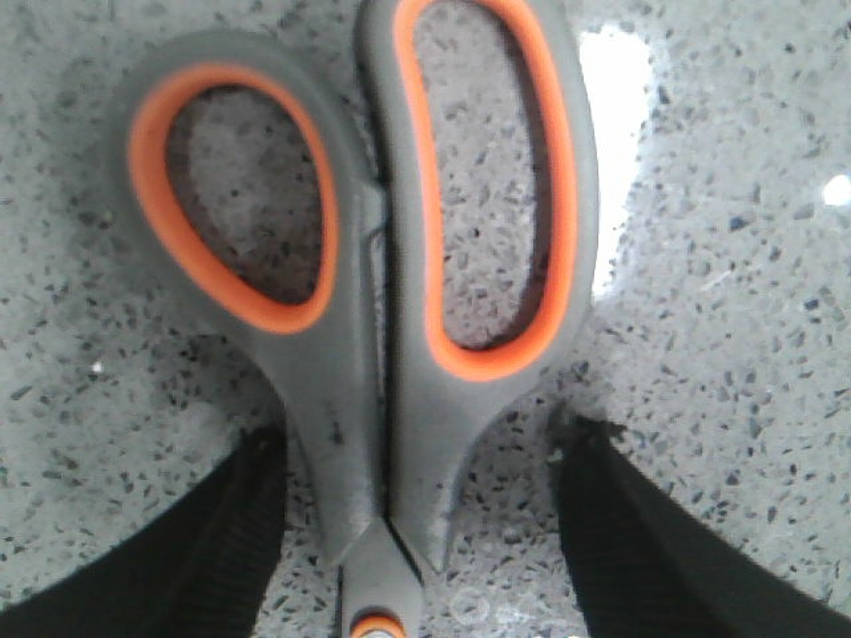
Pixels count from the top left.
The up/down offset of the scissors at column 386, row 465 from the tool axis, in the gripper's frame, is 2 millimetres up.
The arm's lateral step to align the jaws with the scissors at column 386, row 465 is 7 millimetres to the left.
